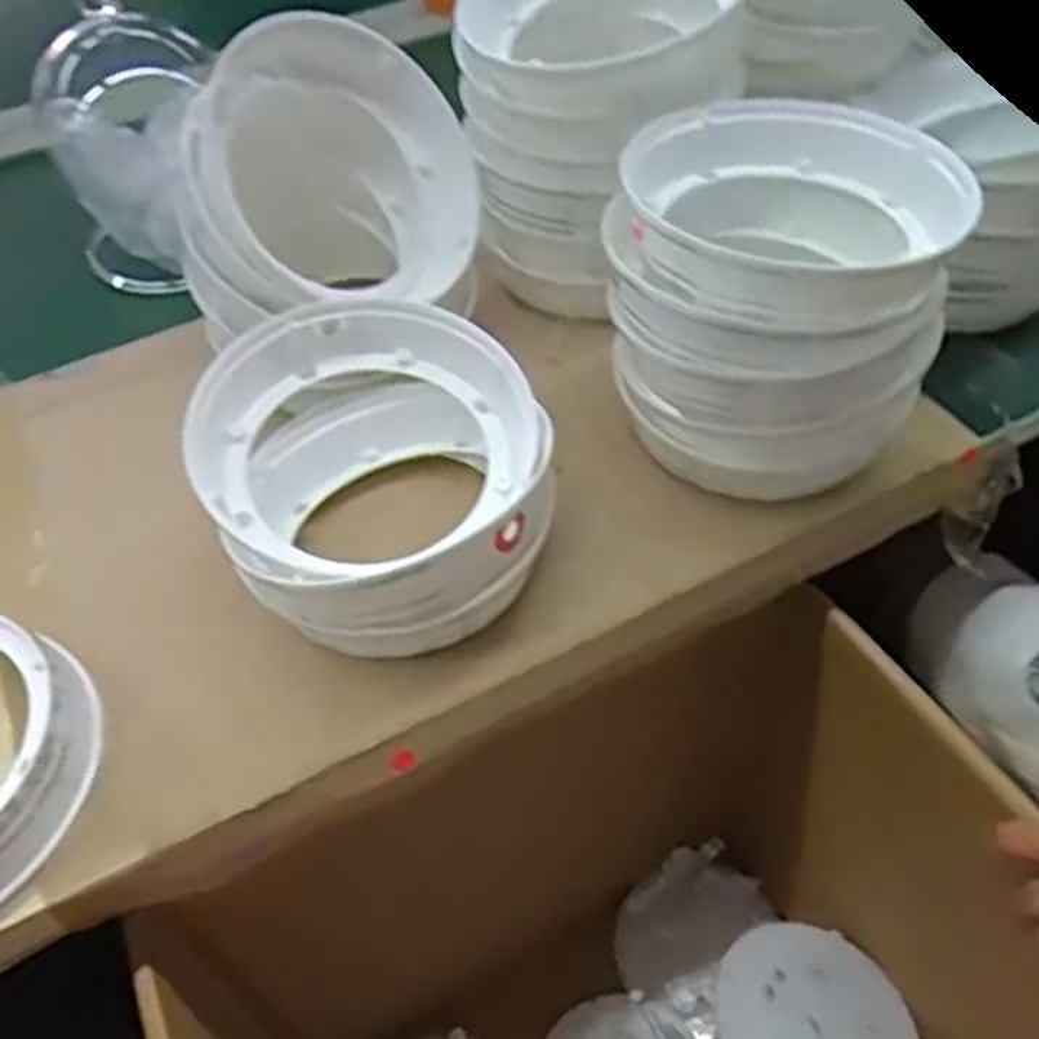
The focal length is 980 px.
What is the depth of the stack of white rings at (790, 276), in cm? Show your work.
Edge pixels: (790, 99), (790, 499)
Actual size: about 20.1 cm
Apparent size = 499 - 99 = 400 px
Distance = focal length * actual size / apparent size = 980 * 20.1 / 400 = 49.2 cm
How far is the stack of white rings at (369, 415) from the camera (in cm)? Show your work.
Edge pixels: (184, 468), (555, 468)
Actual size: about 17.7 cm
Apparent size = 555 - 184 = 371 px
Distance = focal length * actual size / apparent size = 980 * 17.7 / 371 = 46.8 cm
